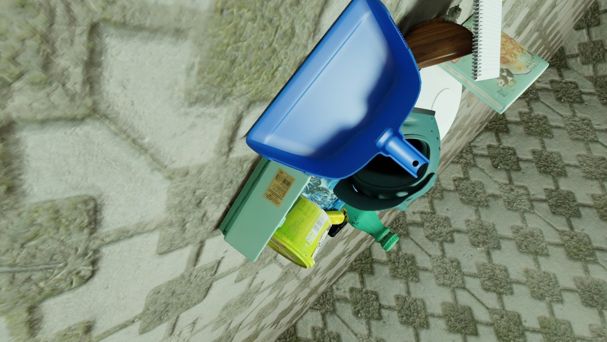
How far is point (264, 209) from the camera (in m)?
0.665
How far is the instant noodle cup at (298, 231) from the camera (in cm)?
81.8
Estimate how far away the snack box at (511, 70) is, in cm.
93.3
